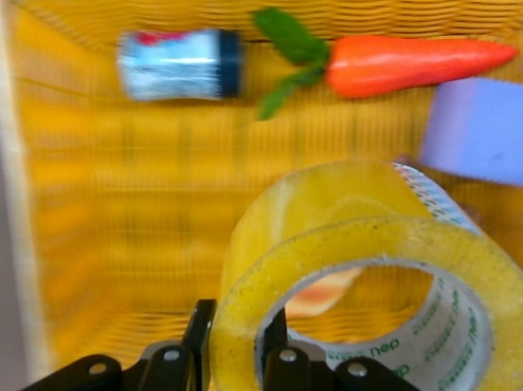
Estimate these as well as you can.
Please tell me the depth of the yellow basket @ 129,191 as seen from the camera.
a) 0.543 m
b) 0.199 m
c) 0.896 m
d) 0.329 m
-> d
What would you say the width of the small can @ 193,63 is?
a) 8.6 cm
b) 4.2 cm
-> b
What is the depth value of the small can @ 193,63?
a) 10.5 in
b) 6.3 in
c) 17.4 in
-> a
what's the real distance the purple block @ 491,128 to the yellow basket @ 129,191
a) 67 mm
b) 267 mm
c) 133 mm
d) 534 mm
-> b
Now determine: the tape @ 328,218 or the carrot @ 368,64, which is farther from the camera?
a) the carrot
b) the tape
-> a
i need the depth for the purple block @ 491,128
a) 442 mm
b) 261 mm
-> b
